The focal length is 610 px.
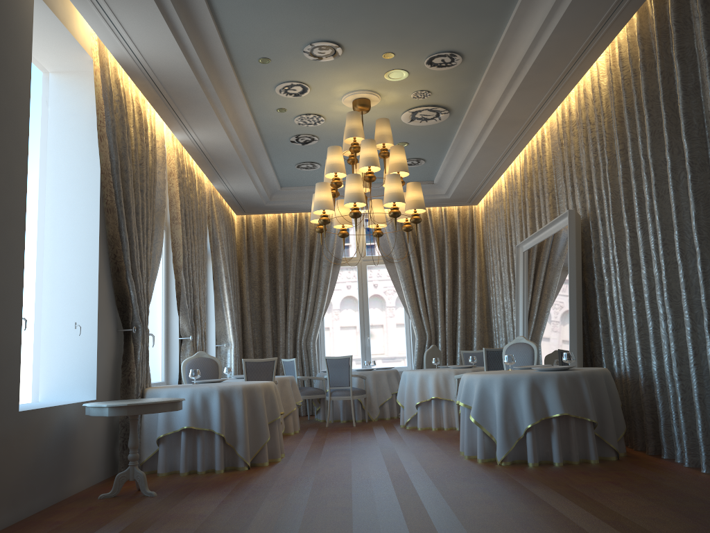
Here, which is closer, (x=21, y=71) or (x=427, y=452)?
(x=21, y=71)

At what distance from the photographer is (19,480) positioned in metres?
4.40

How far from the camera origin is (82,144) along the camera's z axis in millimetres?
6155

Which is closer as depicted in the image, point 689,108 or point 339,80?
point 689,108

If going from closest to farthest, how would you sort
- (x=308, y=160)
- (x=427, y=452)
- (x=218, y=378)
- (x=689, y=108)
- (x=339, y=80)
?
(x=689, y=108)
(x=427, y=452)
(x=339, y=80)
(x=218, y=378)
(x=308, y=160)

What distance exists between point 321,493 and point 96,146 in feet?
13.1

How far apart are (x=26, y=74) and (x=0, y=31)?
39 centimetres

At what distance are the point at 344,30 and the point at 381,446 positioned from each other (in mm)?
4655

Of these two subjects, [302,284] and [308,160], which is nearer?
[308,160]

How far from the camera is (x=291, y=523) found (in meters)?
3.96

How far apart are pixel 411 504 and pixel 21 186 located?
3.69 meters

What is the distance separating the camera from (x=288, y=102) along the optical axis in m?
7.87

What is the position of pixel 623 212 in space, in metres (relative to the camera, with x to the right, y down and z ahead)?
(2.71, -0.55, 6.21)

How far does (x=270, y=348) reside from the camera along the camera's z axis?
1209cm

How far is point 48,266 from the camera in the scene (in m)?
5.97

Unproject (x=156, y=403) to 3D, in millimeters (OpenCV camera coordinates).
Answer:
(-1615, 1114, 5000)

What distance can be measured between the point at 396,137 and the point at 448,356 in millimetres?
4822

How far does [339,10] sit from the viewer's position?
5854 mm

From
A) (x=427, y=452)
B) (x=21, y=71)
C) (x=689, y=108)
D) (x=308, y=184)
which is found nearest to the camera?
(x=21, y=71)

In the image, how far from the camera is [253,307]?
41.0 ft

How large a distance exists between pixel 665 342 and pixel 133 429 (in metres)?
4.76

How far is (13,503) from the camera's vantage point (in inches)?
169

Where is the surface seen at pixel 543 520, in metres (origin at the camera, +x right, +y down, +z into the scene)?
(1.16, 1.55, 3.77)
